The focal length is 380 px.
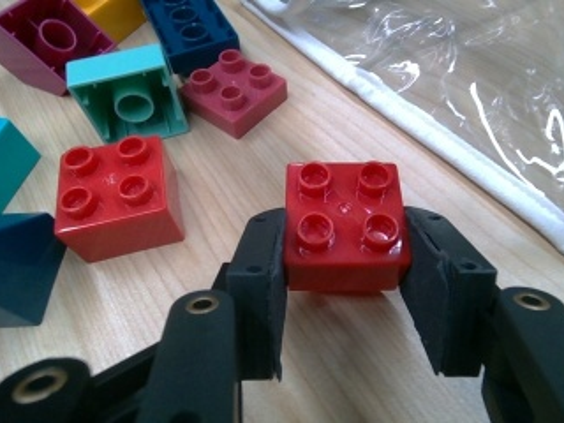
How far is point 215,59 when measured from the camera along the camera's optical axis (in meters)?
0.17

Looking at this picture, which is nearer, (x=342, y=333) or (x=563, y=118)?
(x=342, y=333)

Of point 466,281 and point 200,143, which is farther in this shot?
point 200,143

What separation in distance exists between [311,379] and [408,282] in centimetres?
4.0

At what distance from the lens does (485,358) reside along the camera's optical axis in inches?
2.60

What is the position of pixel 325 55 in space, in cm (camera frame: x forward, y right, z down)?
(17.3, 2.0, -7.1)

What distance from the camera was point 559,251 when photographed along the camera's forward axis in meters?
0.12

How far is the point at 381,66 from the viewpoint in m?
0.17

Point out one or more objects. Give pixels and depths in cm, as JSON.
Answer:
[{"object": "square red block", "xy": [346, 226], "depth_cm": 8.6}]

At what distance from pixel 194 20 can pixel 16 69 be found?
7.8 centimetres

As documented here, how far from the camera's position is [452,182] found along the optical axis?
135 millimetres

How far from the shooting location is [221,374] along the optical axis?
5.1 centimetres

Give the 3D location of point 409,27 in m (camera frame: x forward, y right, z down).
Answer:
(0.186, 0.064, -0.092)

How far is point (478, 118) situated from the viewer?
15.1cm

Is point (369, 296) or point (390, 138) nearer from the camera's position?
point (369, 296)

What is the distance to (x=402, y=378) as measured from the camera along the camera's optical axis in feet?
0.33

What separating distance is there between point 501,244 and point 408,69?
0.297 feet

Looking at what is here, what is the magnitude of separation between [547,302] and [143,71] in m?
0.13
